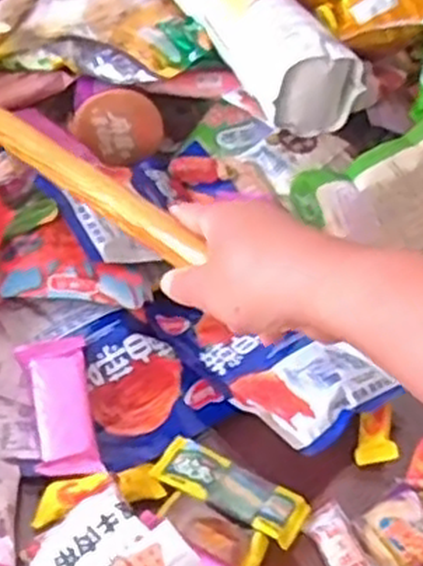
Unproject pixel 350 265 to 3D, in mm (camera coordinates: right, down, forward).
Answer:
(63, -8, 366)

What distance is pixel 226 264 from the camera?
1.367 feet

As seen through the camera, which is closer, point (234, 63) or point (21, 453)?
point (21, 453)

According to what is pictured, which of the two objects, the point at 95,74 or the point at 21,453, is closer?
the point at 21,453

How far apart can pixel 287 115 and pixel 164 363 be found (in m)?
0.201

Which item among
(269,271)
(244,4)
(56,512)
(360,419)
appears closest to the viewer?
(269,271)

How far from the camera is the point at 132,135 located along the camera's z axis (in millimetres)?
685

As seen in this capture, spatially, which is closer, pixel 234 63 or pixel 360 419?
pixel 360 419

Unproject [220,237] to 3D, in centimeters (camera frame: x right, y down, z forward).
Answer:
(0.5, -2.4, 43.4)

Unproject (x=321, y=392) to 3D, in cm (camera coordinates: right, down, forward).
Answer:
(7.3, 7.3, 52.7)

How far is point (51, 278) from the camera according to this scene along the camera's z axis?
0.547m

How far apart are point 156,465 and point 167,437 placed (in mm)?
41

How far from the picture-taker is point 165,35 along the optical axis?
67.3cm

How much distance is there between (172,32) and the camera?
67.3 cm

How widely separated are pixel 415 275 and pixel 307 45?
0.276 metres

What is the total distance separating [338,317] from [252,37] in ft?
0.999

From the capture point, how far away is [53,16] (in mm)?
667

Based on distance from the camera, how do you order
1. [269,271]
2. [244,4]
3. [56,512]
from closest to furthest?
[269,271], [56,512], [244,4]

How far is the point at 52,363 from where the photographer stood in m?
0.514

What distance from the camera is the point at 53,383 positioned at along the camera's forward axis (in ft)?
1.661

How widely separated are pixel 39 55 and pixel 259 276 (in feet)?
1.305

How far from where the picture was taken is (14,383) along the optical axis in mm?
525

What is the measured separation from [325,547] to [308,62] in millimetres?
327
